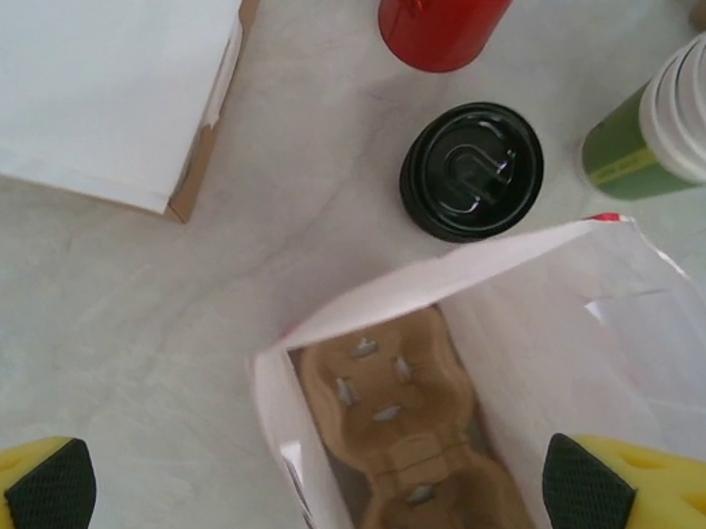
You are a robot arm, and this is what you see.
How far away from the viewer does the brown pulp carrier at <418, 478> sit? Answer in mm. Looks like 343 millimetres.
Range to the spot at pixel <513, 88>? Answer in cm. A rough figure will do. Its depth is about 44 centimetres.
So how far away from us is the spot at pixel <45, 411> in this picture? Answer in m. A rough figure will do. The camera is 0.36 metres from the spot at pixel <45, 411>.
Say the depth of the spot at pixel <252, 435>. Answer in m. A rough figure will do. Somewhere near 0.38 metres.
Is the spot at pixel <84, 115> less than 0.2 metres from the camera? No
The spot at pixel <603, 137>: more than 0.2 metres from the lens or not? Yes
